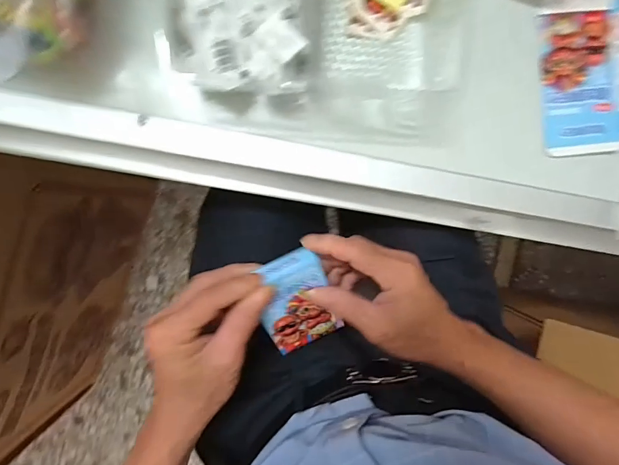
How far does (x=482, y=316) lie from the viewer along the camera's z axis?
1.379 feet

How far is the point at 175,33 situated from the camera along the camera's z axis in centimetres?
27.8

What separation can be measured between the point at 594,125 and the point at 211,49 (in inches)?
12.72

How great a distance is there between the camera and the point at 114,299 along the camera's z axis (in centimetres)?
90.9

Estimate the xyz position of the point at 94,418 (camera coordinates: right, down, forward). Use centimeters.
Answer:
(-55.4, 47.7, 100.8)

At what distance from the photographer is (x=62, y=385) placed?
79.2 cm

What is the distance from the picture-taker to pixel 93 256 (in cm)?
74.8

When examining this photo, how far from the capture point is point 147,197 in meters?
0.943

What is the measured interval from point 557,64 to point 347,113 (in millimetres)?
185

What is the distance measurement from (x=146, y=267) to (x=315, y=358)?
0.707m

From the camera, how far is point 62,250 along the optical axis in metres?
0.632

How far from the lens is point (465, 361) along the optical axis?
0.317 m

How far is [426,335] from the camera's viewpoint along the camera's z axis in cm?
31.2

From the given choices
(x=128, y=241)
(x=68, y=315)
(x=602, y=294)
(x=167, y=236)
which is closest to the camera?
(x=68, y=315)

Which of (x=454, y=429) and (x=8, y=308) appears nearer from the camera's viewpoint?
(x=454, y=429)

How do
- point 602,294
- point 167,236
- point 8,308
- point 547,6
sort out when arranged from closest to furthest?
point 547,6 < point 8,308 < point 167,236 < point 602,294

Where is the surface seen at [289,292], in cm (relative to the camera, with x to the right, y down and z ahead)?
(-1.7, 5.0, 33.1)

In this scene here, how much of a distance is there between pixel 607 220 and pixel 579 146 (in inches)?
2.82

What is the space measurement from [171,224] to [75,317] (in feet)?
1.069

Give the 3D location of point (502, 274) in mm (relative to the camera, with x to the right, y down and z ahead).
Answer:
(529, 114, 1073)

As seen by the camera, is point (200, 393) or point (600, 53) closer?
point (200, 393)

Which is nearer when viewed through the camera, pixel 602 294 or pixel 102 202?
pixel 102 202

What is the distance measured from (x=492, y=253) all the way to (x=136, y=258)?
3.015ft
